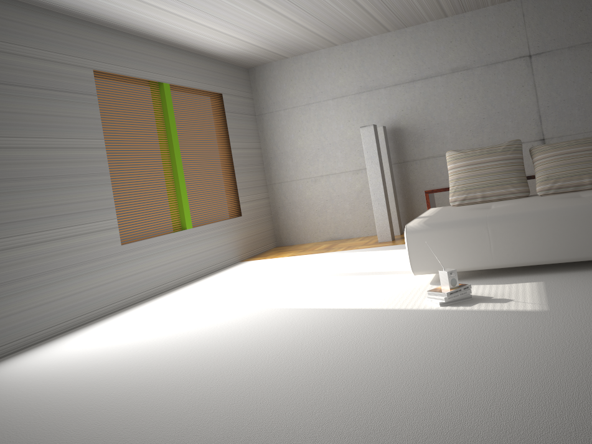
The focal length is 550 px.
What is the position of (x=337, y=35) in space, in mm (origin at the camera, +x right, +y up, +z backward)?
(628, 2816, -8111)

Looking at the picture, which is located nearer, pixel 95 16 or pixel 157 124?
pixel 95 16

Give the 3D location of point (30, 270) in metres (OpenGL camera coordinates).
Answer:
(-2.34, -0.42, -4.90)

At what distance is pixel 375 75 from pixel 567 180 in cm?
410

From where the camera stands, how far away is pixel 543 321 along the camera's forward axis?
323 centimetres

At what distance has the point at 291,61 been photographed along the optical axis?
9.09 metres

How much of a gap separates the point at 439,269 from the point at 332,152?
4.69 metres

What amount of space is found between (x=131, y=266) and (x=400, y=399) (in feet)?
14.1

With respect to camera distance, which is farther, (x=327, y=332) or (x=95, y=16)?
(x=95, y=16)

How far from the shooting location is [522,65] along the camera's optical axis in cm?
778

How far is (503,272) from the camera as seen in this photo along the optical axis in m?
4.68

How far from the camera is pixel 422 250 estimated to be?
467 centimetres

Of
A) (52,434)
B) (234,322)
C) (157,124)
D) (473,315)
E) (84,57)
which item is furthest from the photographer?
(157,124)

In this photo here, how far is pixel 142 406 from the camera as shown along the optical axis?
295 centimetres

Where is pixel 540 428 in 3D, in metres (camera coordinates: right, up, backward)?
(0.88, -0.75, -2.04)

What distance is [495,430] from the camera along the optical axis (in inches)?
82.1

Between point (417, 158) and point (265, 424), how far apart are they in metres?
6.64

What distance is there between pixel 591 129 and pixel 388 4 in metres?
3.34

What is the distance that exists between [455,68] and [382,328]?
18.7ft

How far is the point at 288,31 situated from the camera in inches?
295

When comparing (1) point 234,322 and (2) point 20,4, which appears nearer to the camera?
(1) point 234,322

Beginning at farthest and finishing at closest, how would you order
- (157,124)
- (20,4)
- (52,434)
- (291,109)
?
(291,109), (157,124), (20,4), (52,434)

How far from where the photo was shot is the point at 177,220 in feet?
23.6
